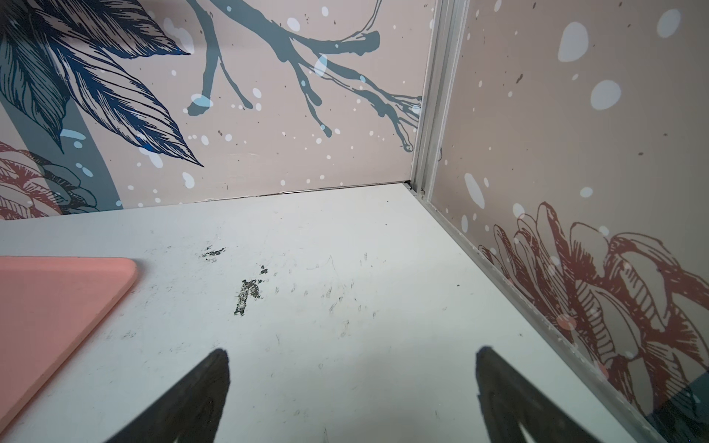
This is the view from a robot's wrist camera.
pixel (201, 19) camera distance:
0.36 meters
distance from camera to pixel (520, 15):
0.29 meters
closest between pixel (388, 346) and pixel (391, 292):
pixel (388, 346)
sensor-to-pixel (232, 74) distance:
0.40 meters
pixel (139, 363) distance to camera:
0.21 meters
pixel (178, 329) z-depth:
0.24 meters
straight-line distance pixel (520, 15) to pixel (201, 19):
0.42 meters
